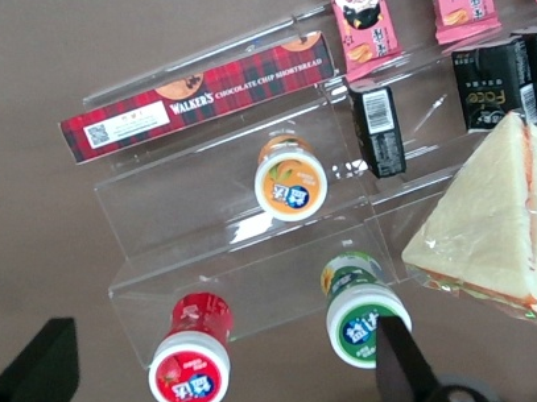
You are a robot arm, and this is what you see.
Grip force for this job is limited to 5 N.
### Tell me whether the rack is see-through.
Yes, the rack is made of clear material.

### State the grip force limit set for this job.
5 N

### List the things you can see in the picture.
Clear tiered rack, three small bottles, red plaid box, black boxes, pink packets, wrapped sandwich, black gripper fingers

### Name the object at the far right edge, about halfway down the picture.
It is a triangular sandwich in clear wrapping.

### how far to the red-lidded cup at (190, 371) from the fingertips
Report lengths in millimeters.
218

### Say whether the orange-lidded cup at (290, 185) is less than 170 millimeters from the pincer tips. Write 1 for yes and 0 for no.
0

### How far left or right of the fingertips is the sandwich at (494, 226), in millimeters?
right 163

